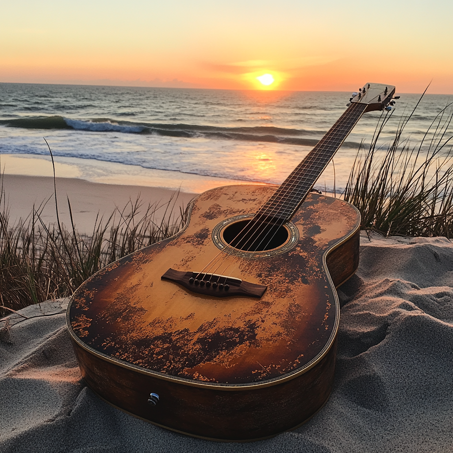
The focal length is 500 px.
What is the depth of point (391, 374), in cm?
75.7
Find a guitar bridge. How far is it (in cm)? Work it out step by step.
Position in the image: (213, 284)
Opposite edges: (162, 276), (263, 292)
Apparent span = √((263 - 162)² + (292 - 276)²) = 102 px
Physical span ≈ 15.2 cm
Depth = focal length · physical span / apparent span = 500 · 15.2 / 102 = 74.5 cm
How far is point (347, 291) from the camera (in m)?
1.005
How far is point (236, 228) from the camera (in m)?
0.954
